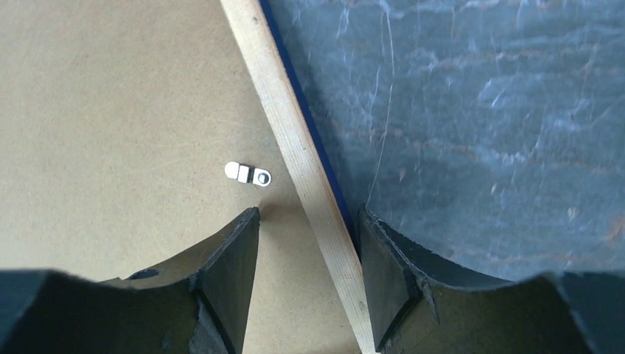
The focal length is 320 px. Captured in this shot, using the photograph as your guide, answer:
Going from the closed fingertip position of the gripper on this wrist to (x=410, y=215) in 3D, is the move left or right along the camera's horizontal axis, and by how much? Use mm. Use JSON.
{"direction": "right", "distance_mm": 48}

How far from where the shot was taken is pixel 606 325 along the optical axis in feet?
0.10

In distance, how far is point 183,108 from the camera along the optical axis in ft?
0.53

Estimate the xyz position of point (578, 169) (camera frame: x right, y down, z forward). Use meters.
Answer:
(0.111, -0.003, 0.131)

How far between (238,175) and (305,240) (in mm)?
48

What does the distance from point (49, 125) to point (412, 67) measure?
0.649 ft

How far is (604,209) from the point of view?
132mm

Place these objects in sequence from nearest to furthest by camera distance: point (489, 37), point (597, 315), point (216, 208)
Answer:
point (597, 315) → point (489, 37) → point (216, 208)

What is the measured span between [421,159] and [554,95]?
57 millimetres

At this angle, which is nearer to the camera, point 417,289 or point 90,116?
point 417,289

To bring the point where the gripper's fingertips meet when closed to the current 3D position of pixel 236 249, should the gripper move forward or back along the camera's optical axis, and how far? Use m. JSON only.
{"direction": "back", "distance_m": 0.048}

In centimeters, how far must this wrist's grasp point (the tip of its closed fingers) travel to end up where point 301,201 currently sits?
0.7

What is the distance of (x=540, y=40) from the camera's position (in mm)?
125

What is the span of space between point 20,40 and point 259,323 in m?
0.20

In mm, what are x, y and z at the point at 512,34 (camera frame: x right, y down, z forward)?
(81, -58, 126)

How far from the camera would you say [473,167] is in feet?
0.46

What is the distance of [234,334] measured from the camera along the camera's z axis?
100 millimetres

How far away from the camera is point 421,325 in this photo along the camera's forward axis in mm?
64

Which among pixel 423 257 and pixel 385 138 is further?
pixel 385 138

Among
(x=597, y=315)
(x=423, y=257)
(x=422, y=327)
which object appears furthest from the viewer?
(x=423, y=257)

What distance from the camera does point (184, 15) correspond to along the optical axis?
0.497ft

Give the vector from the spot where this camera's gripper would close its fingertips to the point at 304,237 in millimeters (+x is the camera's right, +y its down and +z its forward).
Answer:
(-2, 14, 15)

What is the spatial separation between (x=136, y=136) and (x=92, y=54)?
4.8 centimetres

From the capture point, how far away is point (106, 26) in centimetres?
16.2

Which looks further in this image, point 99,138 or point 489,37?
point 99,138

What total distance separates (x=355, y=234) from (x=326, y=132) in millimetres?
51

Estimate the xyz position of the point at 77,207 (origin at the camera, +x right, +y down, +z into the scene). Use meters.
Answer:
(-0.139, 0.018, 0.188)
